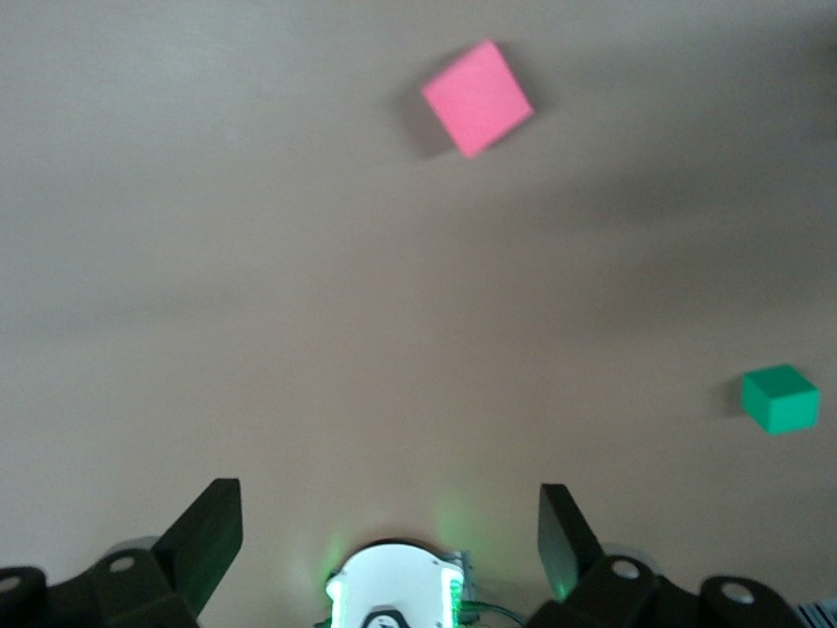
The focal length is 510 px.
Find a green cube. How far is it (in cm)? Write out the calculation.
Pixel: (781, 398)
Endpoints: (773, 367), (787, 432)
Apparent span = √((787 − 773)² + (432 − 367)²) = 66 px
Real span ≈ 7.0 cm
Depth = focal length × real span / apparent span = 510 × 7.0 / 66 = 54.1 cm
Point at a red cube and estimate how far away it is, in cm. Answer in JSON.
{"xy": [478, 100], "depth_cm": 37.0}
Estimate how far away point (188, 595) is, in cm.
12.2
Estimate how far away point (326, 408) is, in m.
0.570
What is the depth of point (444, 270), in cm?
49.6
